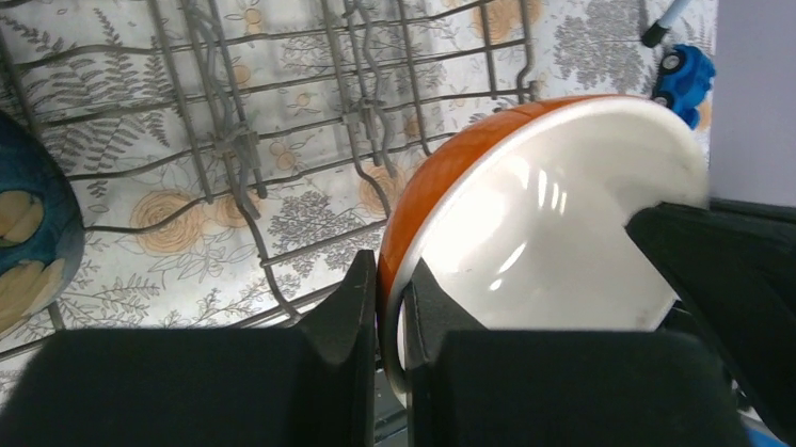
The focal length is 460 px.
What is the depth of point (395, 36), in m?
0.33
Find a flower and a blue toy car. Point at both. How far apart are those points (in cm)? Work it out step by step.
Flower: pixel (14, 218), depth ~ 16.3 cm
Blue toy car: pixel (686, 75), depth ~ 49.2 cm
Difference across the image ~ 46.9 cm
Depth difference = 49.2 - 16.3 = 32.9 cm
Straight-line distance = sqrt(difference across the image**2 + depth difference**2) = sqrt(46.9**2 + 32.9**2) = 57.3 cm
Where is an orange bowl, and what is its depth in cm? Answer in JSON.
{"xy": [604, 149], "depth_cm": 15.3}
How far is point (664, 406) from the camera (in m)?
0.03
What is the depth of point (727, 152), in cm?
64.8
